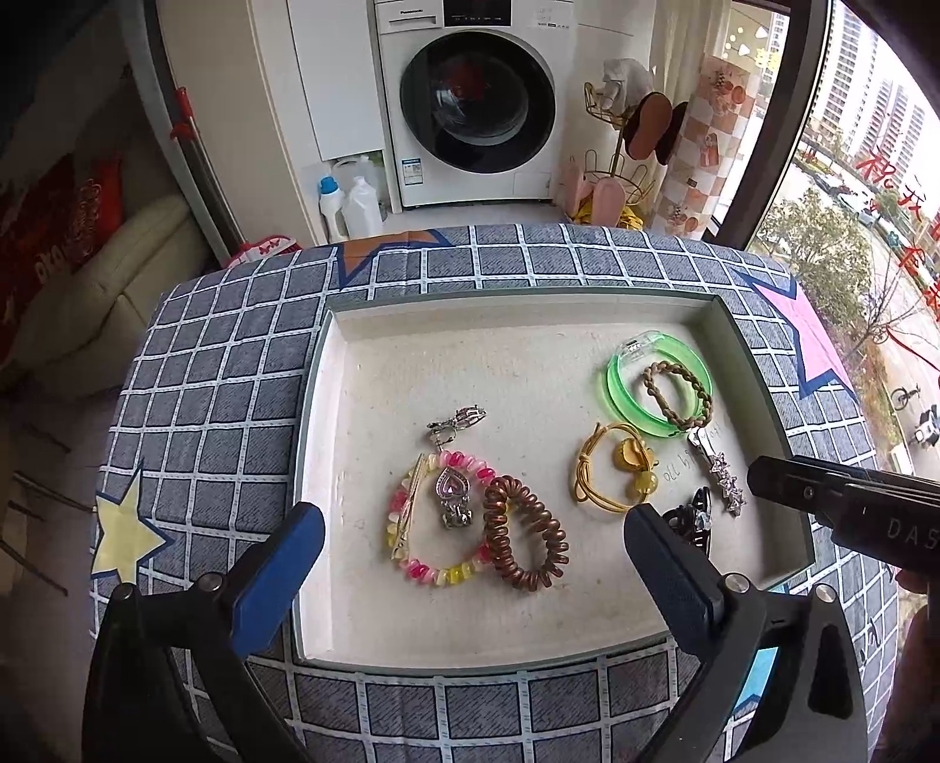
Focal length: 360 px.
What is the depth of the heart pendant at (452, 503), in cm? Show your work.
Real span ≈ 3.3 cm
Opposite edges: (451, 467), (454, 528)
Span in pixels = √((454 - 451)² + (528 - 467)²) = 61 px
Depth = focal length × real span / span in pixels = 360 × 3.3 / 61 = 19.5 cm
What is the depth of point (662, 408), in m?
0.20
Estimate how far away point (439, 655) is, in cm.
15.1
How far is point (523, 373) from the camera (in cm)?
23.0
